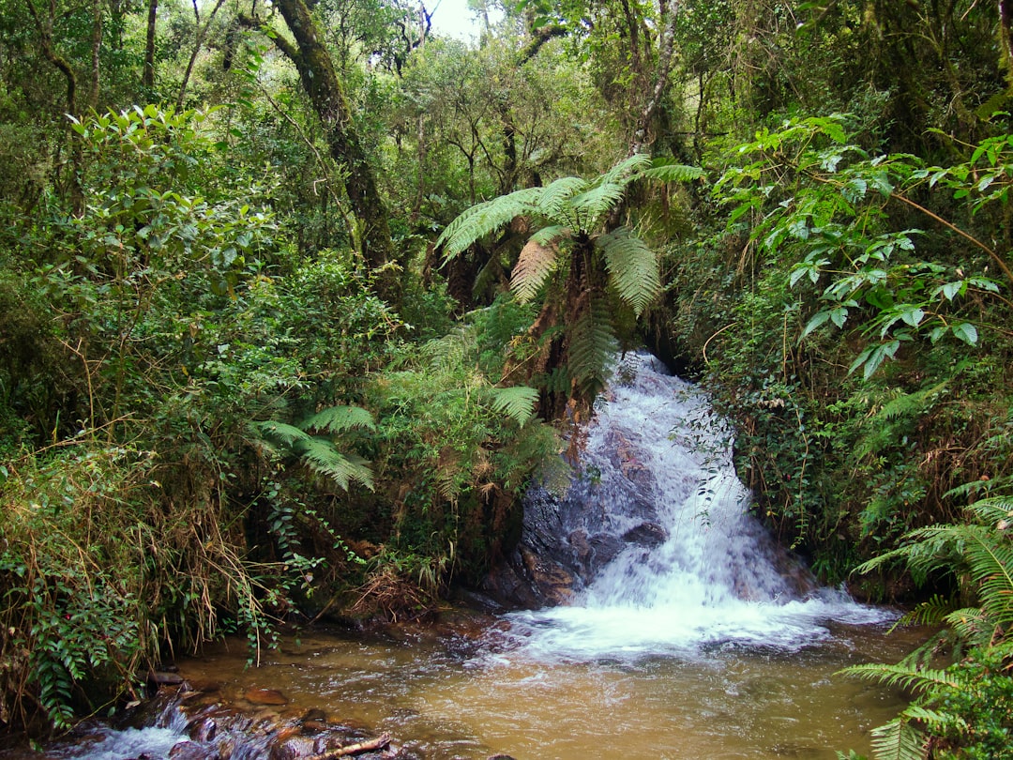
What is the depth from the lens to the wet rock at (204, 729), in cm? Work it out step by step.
Opposite edges: (188, 729), (216, 729)
Actual size across the view ≈ 16.8 cm
Size in pixels = 216 - 188 = 28 px
Focal length ≈ 680 px
Depth = focal length · actual size / size in pixels = 680 · 16.8 / 28 = 408.0 cm
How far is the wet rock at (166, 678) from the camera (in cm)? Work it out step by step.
Opposite edges: (147, 677), (183, 678)
Actual size across the view ≈ 24.0 cm
Size in pixels = √((183 - 147)² + (678 - 677)²) = 36 px
Depth = focal length · actual size / size in pixels = 680 · 24.0 / 36 = 453.3 cm
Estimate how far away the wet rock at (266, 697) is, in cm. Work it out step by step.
Opposite edges: (244, 694), (288, 700)
Actual size across the view ≈ 28.7 cm
Size in pixels = √((288 - 244)² + (700 - 694)²) = 44 px
Depth = focal length · actual size / size in pixels = 680 · 28.7 / 44 = 443.5 cm
